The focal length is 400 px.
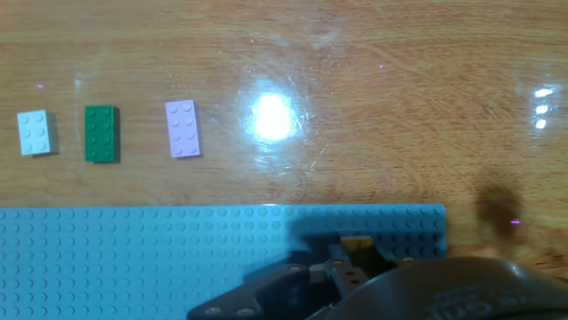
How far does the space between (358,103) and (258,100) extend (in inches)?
2.35

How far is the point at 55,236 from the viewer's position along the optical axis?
0.234 metres

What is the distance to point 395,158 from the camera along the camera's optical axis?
0.790ft

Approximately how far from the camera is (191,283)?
232 mm

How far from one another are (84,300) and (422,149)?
0.215 m

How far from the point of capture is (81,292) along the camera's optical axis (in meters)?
0.233

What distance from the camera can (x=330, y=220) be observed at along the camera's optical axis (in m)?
0.234

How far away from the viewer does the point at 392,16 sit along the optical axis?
243 millimetres

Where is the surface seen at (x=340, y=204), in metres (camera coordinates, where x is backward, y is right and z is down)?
(-0.235, 0.030, 0.025)

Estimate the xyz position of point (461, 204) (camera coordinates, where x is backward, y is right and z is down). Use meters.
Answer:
(-0.241, 0.103, 0.026)

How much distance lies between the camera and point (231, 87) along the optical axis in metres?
0.240

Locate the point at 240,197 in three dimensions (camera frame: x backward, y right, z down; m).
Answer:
(-0.239, -0.029, 0.021)

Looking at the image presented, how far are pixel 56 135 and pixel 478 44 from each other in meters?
0.257

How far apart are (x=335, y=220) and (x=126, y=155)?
13.0 centimetres

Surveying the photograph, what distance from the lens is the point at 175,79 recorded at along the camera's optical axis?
24.0 centimetres

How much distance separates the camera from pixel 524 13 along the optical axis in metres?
0.244

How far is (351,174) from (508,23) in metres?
0.132

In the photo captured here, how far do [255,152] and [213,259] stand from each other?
0.218 feet
